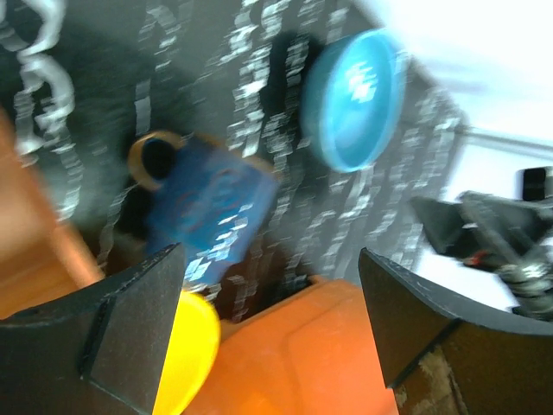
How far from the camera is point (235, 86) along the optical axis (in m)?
0.236

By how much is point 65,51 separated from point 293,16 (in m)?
0.162

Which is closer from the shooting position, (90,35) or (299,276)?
(90,35)

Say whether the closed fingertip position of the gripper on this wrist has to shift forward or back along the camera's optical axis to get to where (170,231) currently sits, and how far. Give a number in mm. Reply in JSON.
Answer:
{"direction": "forward", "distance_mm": 34}

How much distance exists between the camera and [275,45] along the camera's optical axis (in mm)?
249

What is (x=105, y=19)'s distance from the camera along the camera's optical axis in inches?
6.59

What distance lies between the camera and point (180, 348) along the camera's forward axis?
8.93 inches

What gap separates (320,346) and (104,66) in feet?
0.807

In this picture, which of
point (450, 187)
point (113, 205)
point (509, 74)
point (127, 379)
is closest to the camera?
point (127, 379)

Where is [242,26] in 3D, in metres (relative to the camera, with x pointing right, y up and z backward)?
(-0.024, 0.123, -0.224)

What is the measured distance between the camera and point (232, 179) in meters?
0.185

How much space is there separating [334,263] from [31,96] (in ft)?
1.182

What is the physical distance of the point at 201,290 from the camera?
0.281 meters

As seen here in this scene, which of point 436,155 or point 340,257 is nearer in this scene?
point 340,257

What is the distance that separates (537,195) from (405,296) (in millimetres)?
392

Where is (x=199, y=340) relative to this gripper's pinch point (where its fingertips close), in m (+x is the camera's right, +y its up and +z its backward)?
(-0.051, -0.068, -0.077)

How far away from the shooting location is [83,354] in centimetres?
7.0

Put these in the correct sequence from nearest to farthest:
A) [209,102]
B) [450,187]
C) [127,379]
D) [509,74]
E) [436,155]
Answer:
1. [127,379]
2. [209,102]
3. [509,74]
4. [436,155]
5. [450,187]

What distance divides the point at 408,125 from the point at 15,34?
0.428 metres

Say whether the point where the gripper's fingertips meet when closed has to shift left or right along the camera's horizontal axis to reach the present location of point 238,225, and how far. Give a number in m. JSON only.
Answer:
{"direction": "left", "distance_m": 0.021}

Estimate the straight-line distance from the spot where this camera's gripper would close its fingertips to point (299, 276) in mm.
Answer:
244

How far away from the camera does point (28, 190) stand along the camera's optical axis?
0.131 meters

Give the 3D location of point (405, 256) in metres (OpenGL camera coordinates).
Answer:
(0.245, -0.087, -0.643)

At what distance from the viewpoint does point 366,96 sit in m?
0.323

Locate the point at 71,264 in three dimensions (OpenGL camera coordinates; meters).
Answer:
(-0.092, -0.024, -0.148)

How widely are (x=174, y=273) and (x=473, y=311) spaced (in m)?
0.101

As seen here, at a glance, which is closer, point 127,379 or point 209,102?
point 127,379
